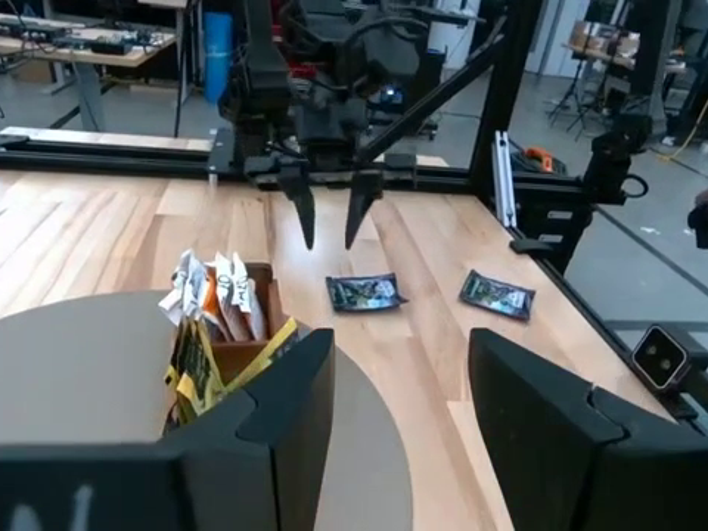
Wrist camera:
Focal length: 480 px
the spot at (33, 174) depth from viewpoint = 633 mm
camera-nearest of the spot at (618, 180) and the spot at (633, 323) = the spot at (618, 180)
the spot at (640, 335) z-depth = 2005 mm
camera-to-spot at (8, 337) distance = 377 mm
